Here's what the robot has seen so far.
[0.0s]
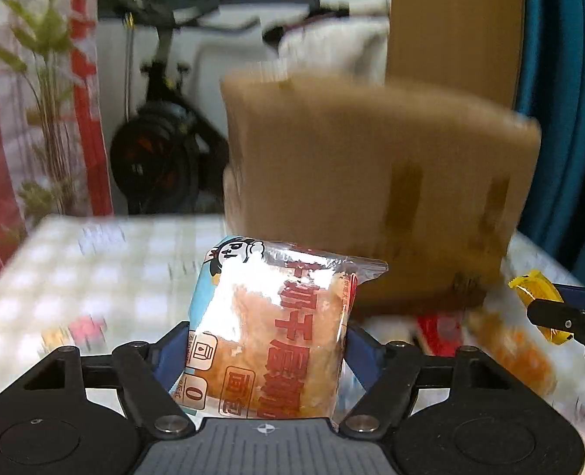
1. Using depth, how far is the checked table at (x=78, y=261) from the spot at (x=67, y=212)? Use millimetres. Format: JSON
{"result_mm": 658}
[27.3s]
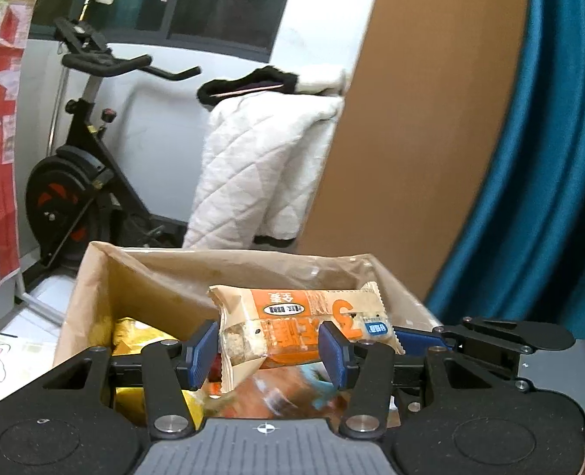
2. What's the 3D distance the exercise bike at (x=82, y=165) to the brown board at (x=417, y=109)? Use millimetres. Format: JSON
{"result_mm": 1009}
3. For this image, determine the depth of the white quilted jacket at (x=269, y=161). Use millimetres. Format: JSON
{"result_mm": 704}
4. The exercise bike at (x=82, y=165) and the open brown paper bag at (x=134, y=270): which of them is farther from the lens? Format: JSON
{"result": "exercise bike"}
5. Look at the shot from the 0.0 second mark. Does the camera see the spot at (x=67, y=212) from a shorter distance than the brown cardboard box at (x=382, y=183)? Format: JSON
{"result": false}
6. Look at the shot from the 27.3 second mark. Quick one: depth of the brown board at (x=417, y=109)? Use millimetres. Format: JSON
{"result_mm": 522}
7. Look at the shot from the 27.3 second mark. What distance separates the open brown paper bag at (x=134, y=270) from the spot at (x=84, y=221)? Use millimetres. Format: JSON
{"result_mm": 968}
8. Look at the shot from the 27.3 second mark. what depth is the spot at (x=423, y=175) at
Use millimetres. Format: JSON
{"result_mm": 567}
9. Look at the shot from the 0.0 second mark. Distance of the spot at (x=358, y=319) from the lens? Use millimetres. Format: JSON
{"result_mm": 314}
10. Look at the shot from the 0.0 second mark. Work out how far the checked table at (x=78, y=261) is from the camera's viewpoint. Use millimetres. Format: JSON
{"result_mm": 362}
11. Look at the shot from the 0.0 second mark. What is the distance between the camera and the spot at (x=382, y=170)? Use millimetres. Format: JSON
{"result_mm": 231}
